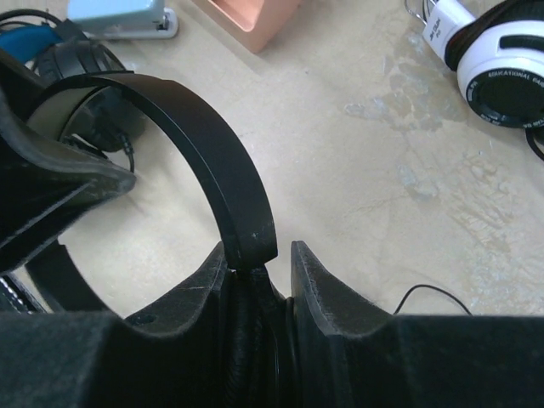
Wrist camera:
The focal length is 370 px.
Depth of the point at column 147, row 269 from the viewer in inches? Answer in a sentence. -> The camera is 14.8 inches from the point at column 147, row 269.
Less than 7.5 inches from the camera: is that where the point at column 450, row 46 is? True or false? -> false
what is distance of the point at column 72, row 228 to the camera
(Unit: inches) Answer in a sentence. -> The point at column 72, row 228 sits about 15.3 inches away.
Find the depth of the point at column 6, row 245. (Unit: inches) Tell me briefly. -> About 6.0 inches.
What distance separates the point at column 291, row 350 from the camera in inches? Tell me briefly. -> About 4.6 inches.
